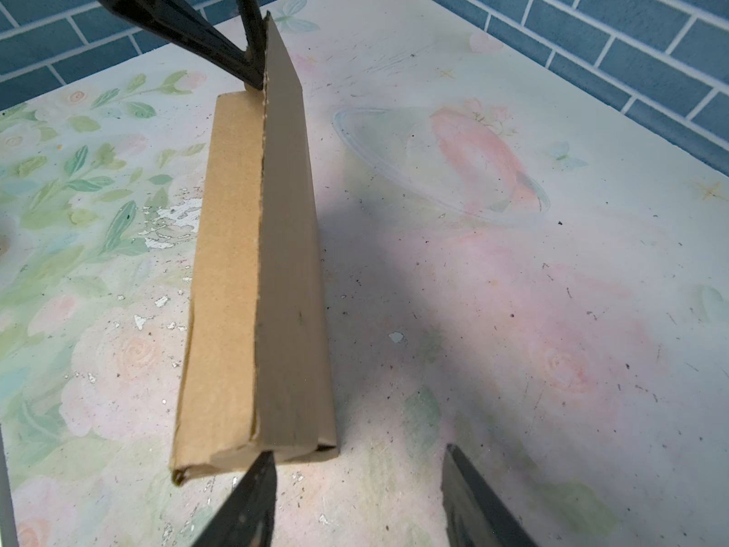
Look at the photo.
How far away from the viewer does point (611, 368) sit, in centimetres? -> Approx. 26.1 cm.
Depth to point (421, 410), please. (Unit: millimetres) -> Approx. 245 mm.
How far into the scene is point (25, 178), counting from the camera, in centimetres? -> Approx. 36.4 cm.
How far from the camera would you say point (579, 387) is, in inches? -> Approx. 10.0 in.
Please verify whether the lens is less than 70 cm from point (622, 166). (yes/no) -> Yes.
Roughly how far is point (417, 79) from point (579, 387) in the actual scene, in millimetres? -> Approx. 401 mm.
